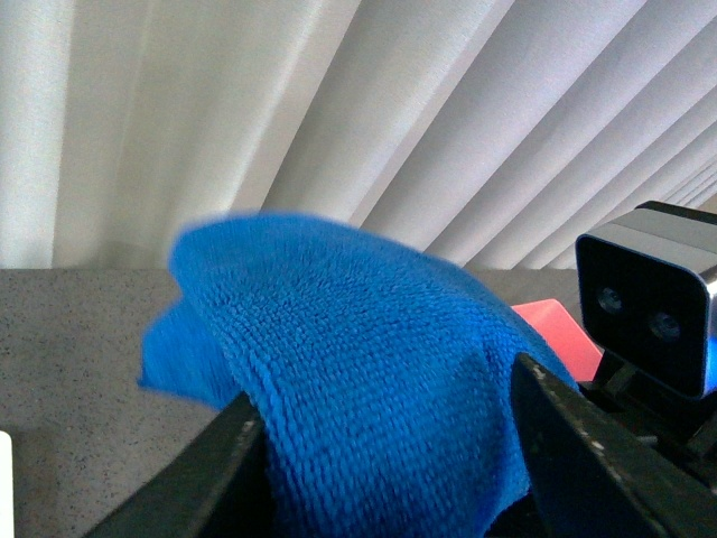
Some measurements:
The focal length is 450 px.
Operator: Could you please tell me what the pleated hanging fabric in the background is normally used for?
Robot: Covering a window or screening off a space.
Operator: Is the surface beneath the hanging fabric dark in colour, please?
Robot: Yes, it is dark grey.
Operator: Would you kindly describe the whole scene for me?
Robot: A crumpled blue cloth is in the middle of the view, between the dark gripper fingers at the bottom. Behind it are a dark grey surface and pale, pleated hanging fabric. On the right there is a black device with two round lenses, with something red partly visible behind the cloth.
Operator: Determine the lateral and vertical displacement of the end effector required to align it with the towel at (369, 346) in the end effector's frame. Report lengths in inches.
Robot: 0.3 in to the left, then 0.4 in up
